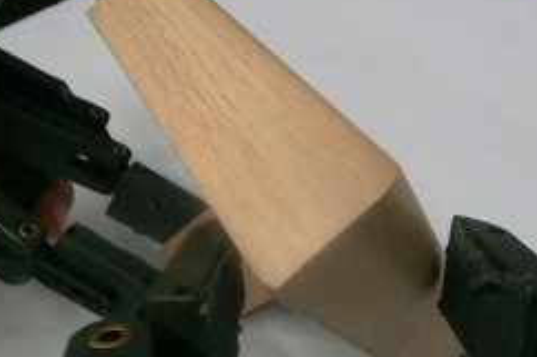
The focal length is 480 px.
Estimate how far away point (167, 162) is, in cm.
27.0
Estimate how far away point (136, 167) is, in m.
0.183
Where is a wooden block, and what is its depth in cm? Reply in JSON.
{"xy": [305, 189], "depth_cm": 7.6}
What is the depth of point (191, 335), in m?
0.072
